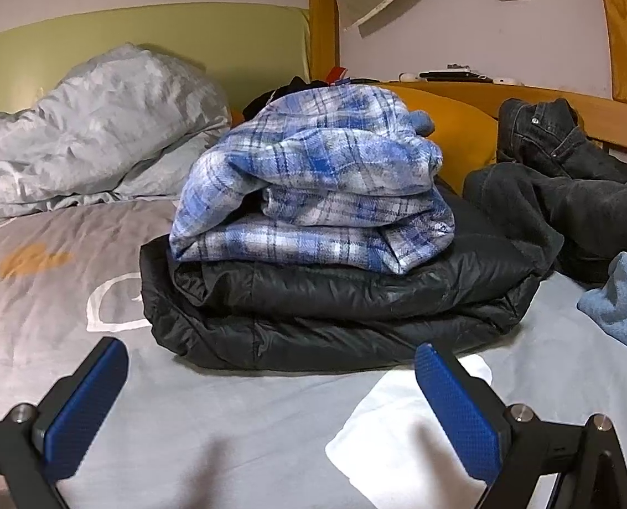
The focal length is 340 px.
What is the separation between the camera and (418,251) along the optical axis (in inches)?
7.78

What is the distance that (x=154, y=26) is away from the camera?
2.598ft

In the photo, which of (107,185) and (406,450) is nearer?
(406,450)

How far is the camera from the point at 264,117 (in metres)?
0.282

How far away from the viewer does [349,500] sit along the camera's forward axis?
0.419 feet

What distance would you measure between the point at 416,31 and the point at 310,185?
852 millimetres

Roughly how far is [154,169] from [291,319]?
54.0 cm

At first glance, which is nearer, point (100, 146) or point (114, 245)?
point (114, 245)

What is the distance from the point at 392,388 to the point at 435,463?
61 mm

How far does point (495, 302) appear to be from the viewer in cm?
20.4

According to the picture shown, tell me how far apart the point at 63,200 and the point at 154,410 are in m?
0.601

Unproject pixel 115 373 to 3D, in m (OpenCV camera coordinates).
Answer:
(-0.063, 0.040, 0.092)

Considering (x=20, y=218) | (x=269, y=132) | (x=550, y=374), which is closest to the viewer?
(x=550, y=374)

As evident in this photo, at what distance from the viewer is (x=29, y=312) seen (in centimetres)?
25.0

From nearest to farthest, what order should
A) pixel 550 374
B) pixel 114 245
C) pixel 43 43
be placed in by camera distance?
pixel 550 374 → pixel 114 245 → pixel 43 43

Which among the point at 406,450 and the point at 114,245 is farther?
the point at 114,245

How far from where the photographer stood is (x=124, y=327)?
25.0cm

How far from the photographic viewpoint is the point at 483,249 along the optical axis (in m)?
0.203

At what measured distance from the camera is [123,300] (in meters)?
0.291

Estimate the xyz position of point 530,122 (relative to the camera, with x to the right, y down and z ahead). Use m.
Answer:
(0.305, -0.174, 0.372)

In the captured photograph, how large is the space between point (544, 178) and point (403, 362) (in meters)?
0.346

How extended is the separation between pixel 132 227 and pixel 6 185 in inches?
13.17

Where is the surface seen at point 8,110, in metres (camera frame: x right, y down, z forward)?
(-0.932, -0.445, 0.654)
